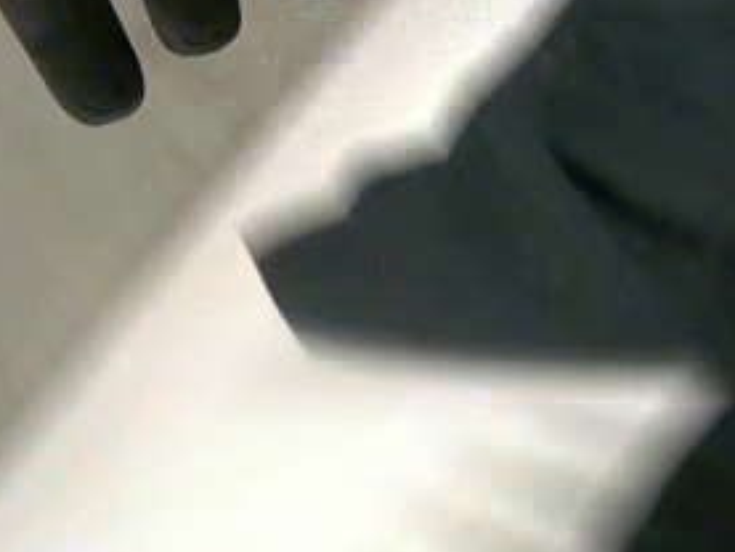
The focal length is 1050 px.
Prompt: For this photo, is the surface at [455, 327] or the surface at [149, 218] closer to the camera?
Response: The surface at [455, 327].

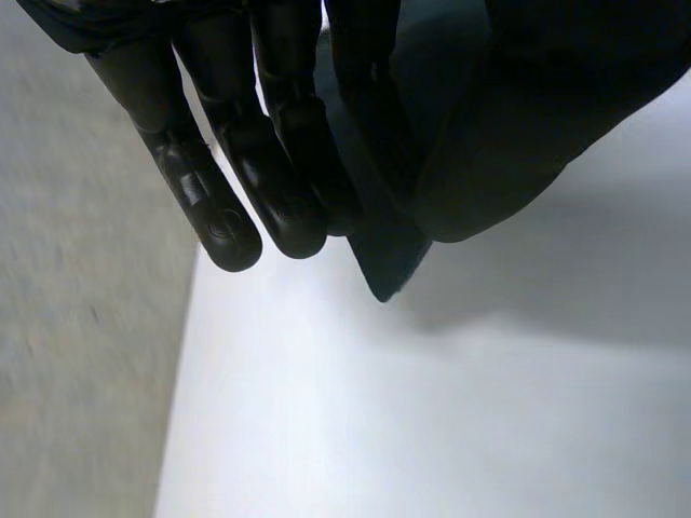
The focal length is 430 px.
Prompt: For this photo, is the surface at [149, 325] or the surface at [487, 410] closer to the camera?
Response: The surface at [487, 410].

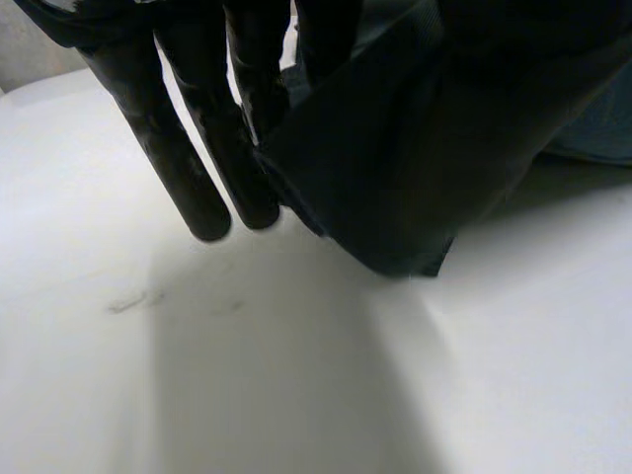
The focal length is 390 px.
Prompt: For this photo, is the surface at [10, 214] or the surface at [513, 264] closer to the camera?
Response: The surface at [513, 264].

